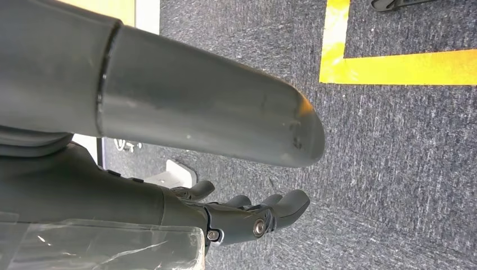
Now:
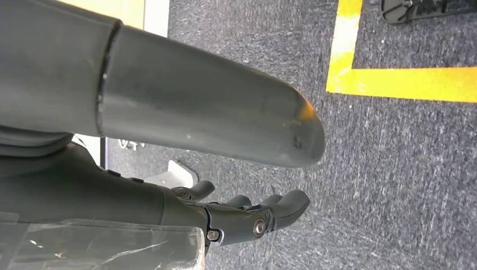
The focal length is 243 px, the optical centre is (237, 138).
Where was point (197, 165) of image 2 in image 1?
[195, 162]
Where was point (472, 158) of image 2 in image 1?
[464, 139]
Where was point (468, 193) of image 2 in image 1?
[461, 174]
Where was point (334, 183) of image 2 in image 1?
[331, 172]
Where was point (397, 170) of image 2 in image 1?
[392, 156]
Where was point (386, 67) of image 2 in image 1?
[377, 55]
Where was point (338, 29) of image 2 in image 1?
[329, 20]
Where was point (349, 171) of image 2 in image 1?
[345, 159]
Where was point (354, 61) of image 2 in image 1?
[345, 50]
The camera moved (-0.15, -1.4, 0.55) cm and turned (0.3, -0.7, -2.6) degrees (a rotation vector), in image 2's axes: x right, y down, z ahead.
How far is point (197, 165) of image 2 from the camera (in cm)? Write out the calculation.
Match in image 1: (195, 162)
Lens distortion: small
Without the rotation = (195, 162) rotated by (-0.3, 0.7, 2.6) degrees = (197, 161)
Parallax in y = 161 - 165 = -4 px, too small to triangulate
Estimated depth ~ 139.8 cm
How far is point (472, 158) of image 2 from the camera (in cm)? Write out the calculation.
Match in image 1: (464, 139)
Lens distortion: small
Without the rotation = (464, 139) rotated by (-0.3, 0.7, 2.6) degrees = (469, 151)
Parallax in y = 151 - 158 = -7 px, too small to triangulate
Estimated depth ~ 49.6 cm
